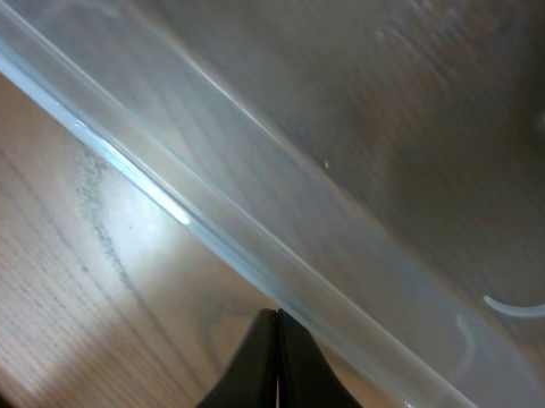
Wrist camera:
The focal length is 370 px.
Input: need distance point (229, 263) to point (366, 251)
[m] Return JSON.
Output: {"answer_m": 0.069}
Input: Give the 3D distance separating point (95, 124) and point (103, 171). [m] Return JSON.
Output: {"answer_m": 0.023}
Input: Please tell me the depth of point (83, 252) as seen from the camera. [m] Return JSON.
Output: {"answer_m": 0.198}
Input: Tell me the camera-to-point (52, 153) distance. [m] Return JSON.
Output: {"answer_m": 0.183}
